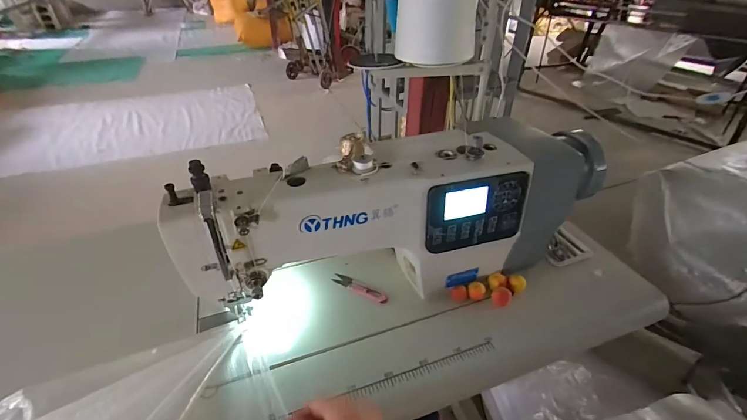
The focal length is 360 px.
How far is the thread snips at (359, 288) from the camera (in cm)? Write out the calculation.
Opposite edges: (334, 275), (387, 300)
Physical size ≈ 9.7 cm
Size in pixels = √((387 - 334)² + (300 - 275)²) = 59 px
Depth = focal length × physical size / size in pixels = 360 × 9.7 / 59 = 59.2 cm
